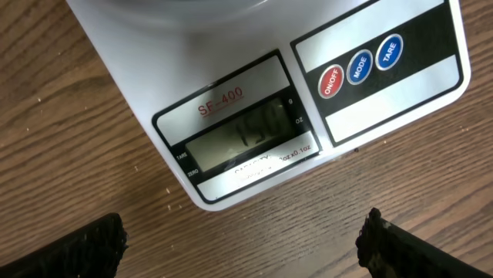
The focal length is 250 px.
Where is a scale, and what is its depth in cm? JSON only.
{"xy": [266, 83], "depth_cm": 11.5}
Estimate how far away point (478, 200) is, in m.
0.148
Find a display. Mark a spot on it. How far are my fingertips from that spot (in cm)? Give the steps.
Where the fingertips would meet: at (245, 228), depth ≈ 9.5 cm
Display: at (263, 126), depth ≈ 12.2 cm
Forward = object depth - fingertip depth = 12.2 - 9.5 = 2.7 cm
Right of the fingertips ≈ 0.8 cm
Down from the fingertips ≈ -4.0 cm
Distance = sqrt(forward^2 + right^2 + down^2) = sqrt(2.7^2 + 0.8^2 + (-4.0)^2) = 4.9 cm
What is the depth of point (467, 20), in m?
0.126
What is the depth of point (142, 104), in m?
0.117
